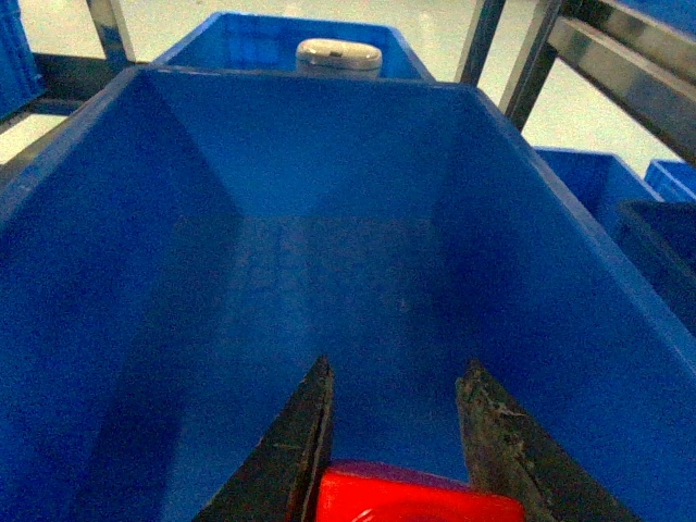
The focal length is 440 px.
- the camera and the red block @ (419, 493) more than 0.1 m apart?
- No.
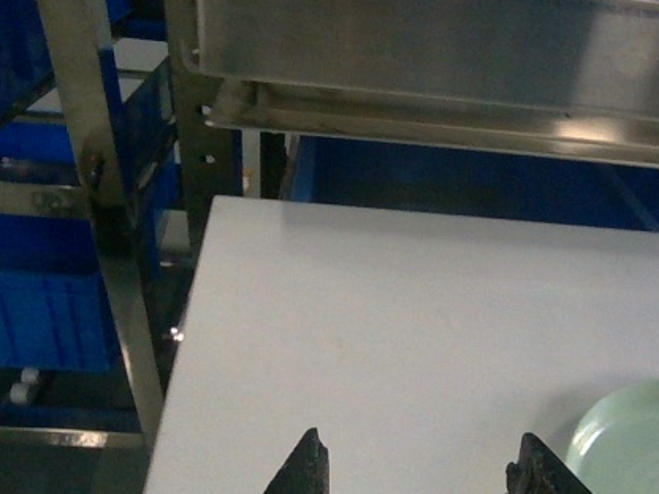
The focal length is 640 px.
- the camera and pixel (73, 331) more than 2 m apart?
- No.
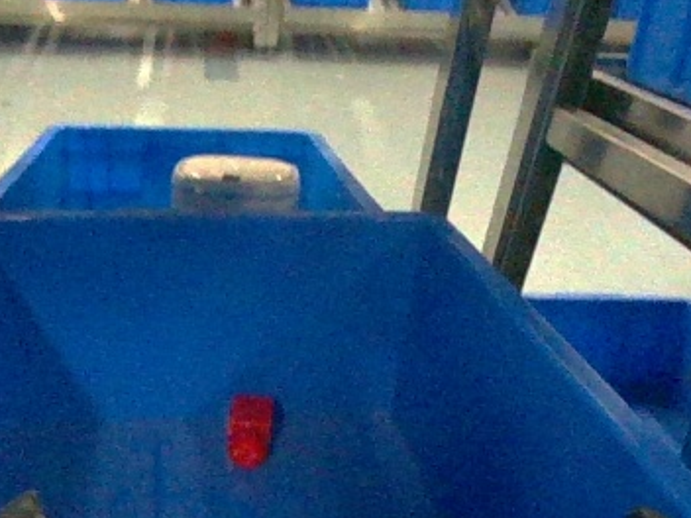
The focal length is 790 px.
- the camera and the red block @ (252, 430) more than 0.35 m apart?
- Yes.
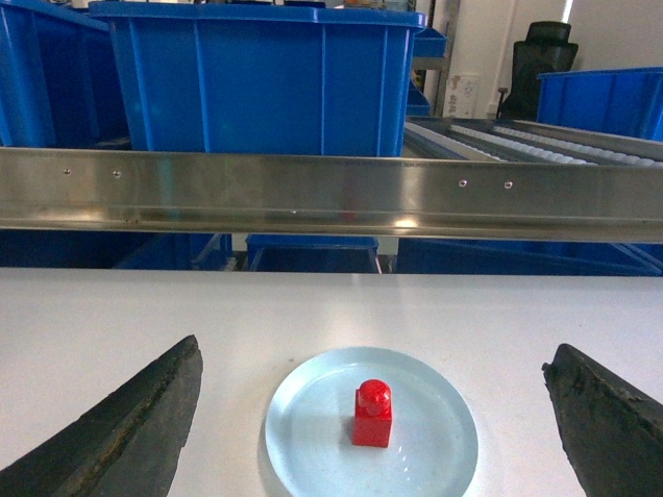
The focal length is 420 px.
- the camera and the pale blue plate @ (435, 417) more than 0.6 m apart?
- No.
